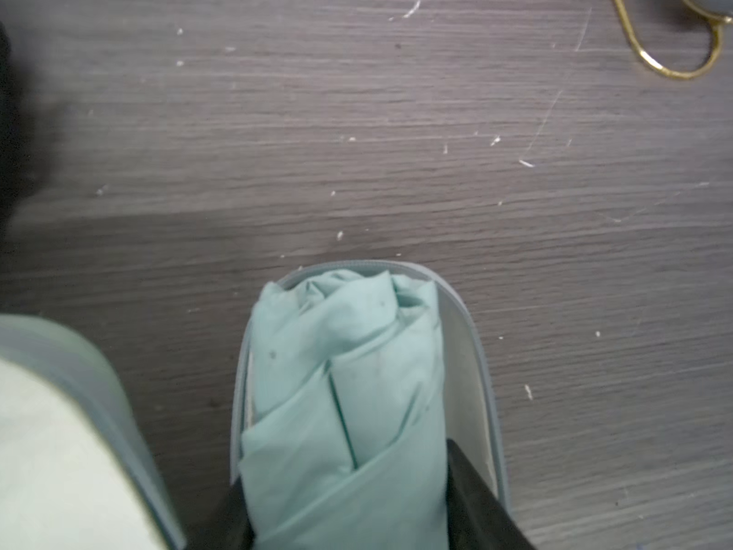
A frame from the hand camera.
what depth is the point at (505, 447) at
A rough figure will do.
Roughly 12 centimetres.

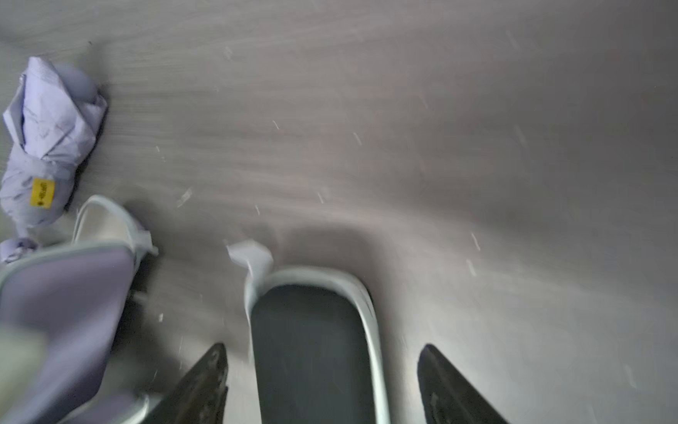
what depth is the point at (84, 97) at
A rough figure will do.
Roughly 24 centimetres.

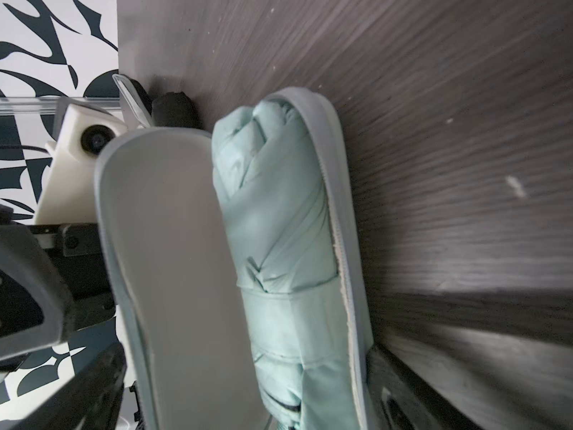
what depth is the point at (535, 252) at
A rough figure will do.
Roughly 7 centimetres.

